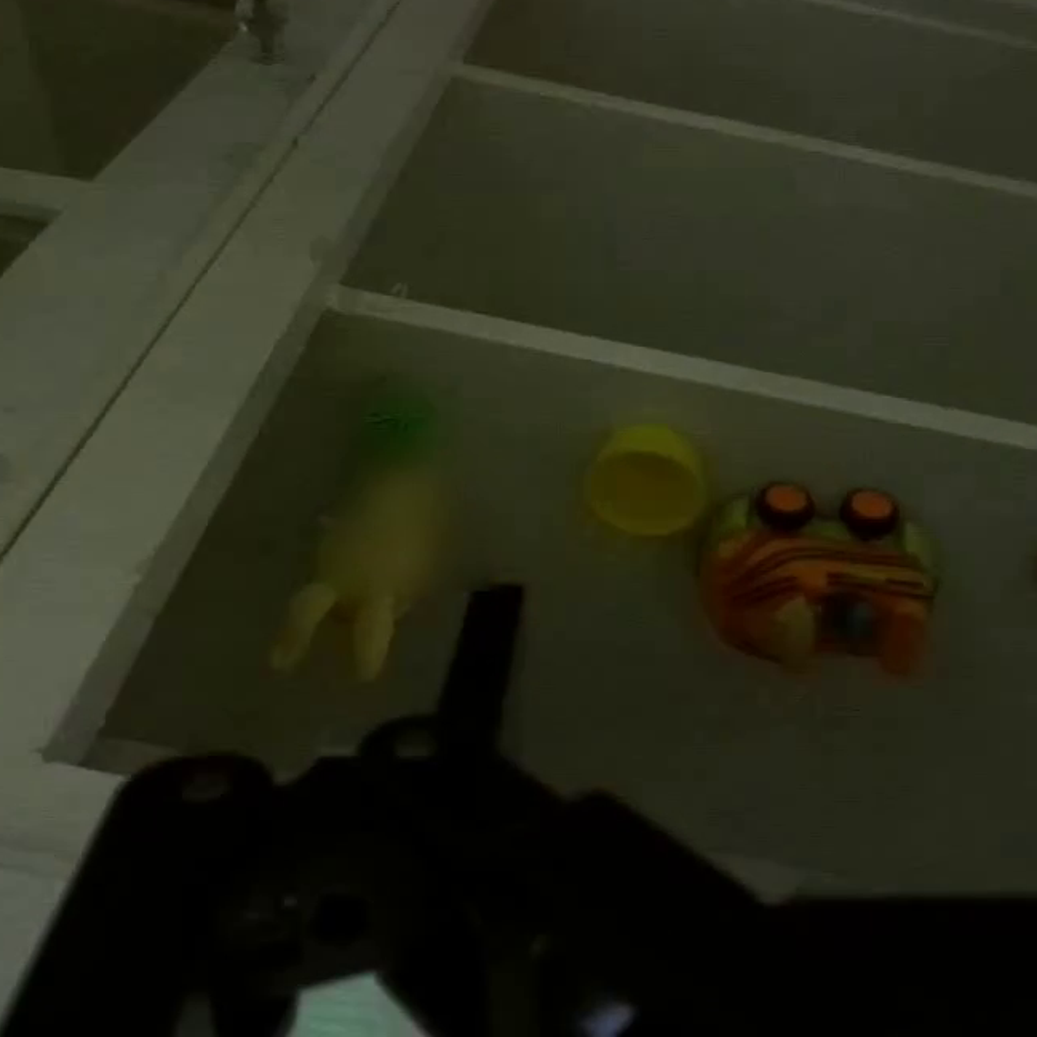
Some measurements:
Input: Tell me how far into the scene the orange toy vehicle sits, measured from the camera.
Output: About 0.575 m
Input: Estimate the orange toy vehicle's real width, not how big it looks in the image.
Output: About 0.078 m
Input: What does the orange toy vehicle measure lengthwise?
Output: About 0.121 m
